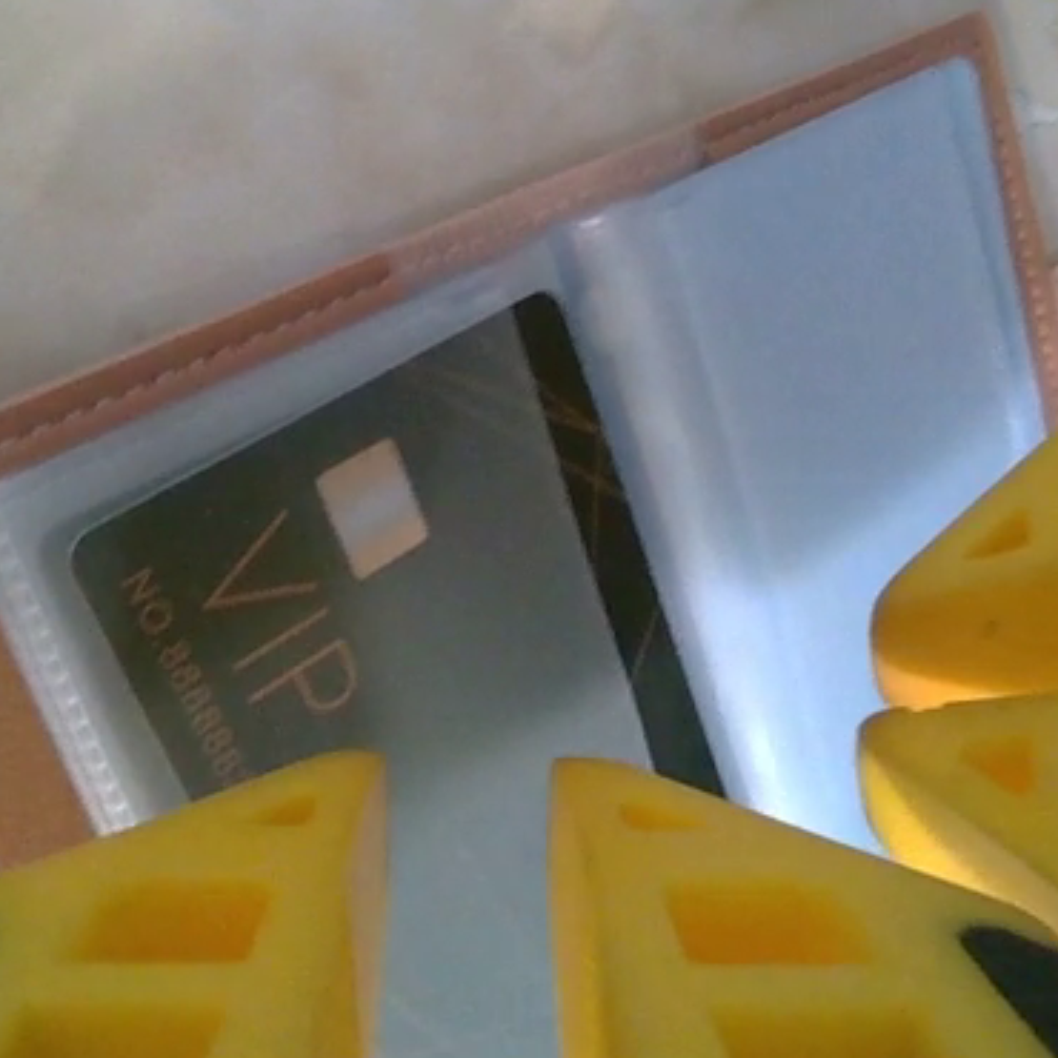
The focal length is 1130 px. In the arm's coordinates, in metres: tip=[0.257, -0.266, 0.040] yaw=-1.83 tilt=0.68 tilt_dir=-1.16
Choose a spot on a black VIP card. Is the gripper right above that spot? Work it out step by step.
Black VIP card: pixel (410, 579)
Going straight down, the gripper lands at: (378, 753)
Offset right in the image ≈ 0.004 m
Offset up in the image ≈ 0.017 m
Image right, in the arm's axes = (cos(yaw), sin(yaw)) = (cos(-1.83), sin(-1.83)) = (-0.256, -0.967)
Image up, in the arm's axes = (-sin(yaw), cos(yaw)) = (0.967, -0.256)
Move = offset right × image right + offset up × image up = 0.004 × (-0.256, -0.967) + 0.017 × (0.967, -0.256) = (0.015, -0.008) m
Goal = tip + move = (0.257, -0.266) + (0.015, -0.008) = (0.272, -0.274) m
Distance to move = √(0.015² + (-0.008)²) = 0.017 m
Lined up (within 0.02 m)? 0.017 < 0.02, so yes
